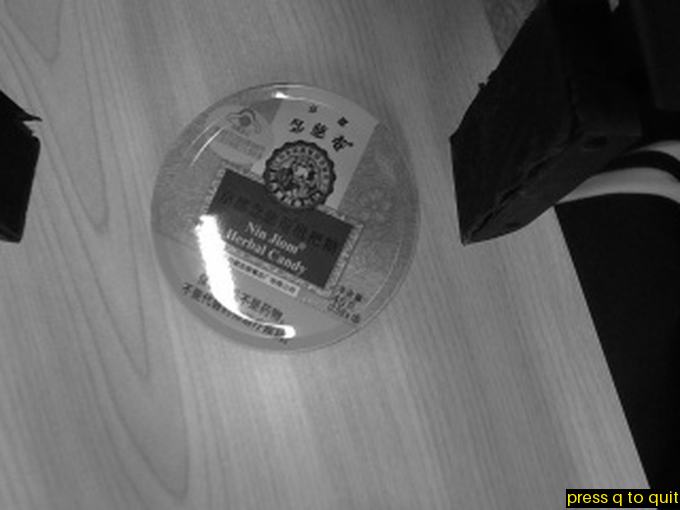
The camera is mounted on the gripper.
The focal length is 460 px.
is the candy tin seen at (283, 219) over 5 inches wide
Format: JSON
{"answer": false}
